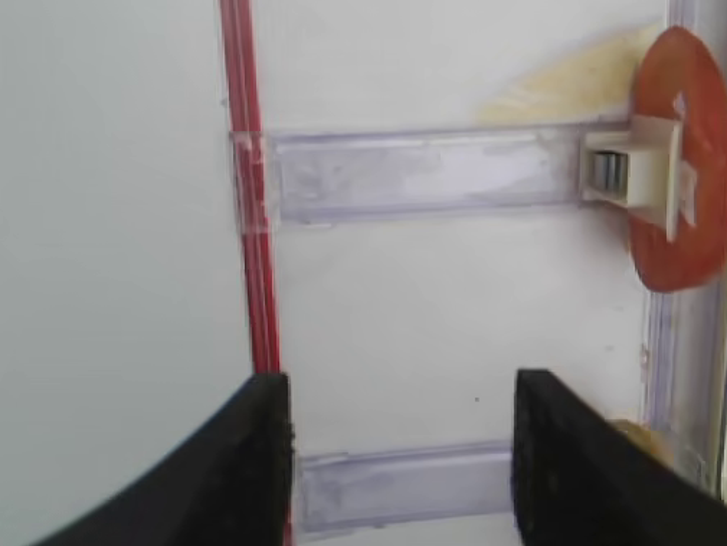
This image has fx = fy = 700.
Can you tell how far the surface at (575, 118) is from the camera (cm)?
26.9

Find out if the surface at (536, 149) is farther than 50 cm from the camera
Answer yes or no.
no

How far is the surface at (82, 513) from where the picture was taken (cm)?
30.7

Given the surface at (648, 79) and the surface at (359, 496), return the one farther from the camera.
surface at (359, 496)

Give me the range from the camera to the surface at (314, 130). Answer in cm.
26.6

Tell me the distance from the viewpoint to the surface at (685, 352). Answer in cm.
30.0

